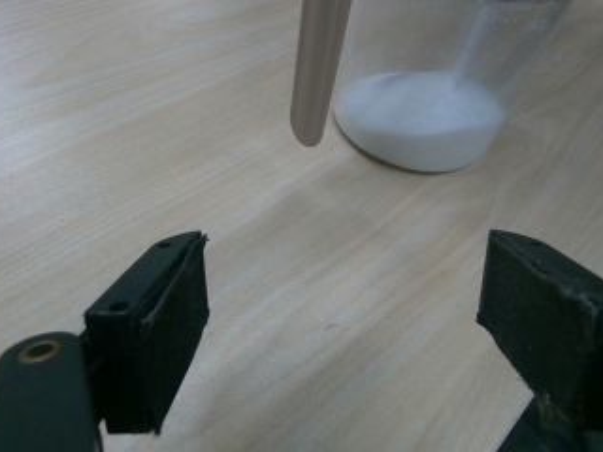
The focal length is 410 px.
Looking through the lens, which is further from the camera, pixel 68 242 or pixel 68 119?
pixel 68 119

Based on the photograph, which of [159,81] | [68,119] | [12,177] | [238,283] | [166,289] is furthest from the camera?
[159,81]

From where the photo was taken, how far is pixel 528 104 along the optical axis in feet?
0.720

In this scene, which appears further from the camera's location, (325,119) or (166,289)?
(325,119)

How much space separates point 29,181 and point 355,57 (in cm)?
13.5

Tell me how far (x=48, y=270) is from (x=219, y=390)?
0.235 feet

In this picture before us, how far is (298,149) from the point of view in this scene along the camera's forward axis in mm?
183

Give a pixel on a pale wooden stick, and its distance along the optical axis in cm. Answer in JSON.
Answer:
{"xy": [317, 72], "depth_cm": 13.1}

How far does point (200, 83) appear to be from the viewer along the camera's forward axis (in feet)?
0.680

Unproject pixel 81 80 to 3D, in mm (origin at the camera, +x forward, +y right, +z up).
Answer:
(201, -108, 72)

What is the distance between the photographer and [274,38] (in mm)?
241

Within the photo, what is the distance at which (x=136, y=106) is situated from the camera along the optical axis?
0.192 meters

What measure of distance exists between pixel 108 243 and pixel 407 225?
0.366 feet

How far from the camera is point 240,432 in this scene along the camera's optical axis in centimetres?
11.1

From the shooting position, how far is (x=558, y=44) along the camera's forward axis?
262 mm

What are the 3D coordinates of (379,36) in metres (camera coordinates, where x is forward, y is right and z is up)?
(0.143, 0.028, 0.067)

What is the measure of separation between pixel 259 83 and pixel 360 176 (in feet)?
0.259

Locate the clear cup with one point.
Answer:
(440, 85)

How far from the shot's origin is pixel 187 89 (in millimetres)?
204
